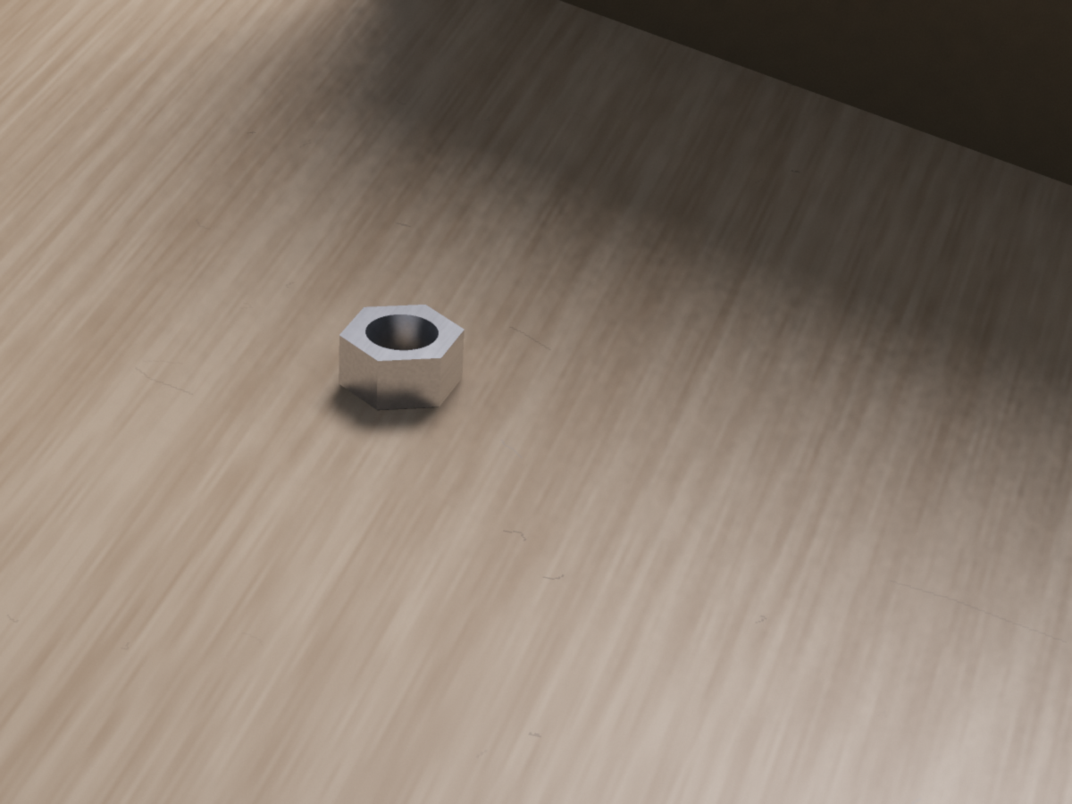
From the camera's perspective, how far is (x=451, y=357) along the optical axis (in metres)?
0.539

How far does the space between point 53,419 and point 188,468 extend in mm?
28

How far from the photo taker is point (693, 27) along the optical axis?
0.674 meters

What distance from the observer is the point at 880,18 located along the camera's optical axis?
0.641 meters

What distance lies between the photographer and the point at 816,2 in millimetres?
650

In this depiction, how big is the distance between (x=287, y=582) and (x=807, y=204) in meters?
0.170

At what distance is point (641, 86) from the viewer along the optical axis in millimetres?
659

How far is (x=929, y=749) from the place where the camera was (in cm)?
46.0

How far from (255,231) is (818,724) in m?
0.181

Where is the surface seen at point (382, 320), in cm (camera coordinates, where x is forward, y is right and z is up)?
(54.6, -2.7, 1.5)

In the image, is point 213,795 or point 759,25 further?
point 759,25

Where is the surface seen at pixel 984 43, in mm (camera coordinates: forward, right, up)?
(627, 92, 73)

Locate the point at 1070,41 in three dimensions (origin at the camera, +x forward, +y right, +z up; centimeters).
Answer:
(61.4, 10.7, 7.2)

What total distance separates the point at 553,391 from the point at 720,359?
0.034m

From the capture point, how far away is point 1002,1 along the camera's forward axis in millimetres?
620

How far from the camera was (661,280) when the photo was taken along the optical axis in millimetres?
583

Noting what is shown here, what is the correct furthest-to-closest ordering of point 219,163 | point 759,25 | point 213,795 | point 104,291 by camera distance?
1. point 759,25
2. point 219,163
3. point 104,291
4. point 213,795

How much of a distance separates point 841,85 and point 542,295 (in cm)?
11.2

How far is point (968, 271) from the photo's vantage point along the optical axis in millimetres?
593

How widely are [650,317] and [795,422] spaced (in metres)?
0.044

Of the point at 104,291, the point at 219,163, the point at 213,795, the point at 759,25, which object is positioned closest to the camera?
the point at 213,795
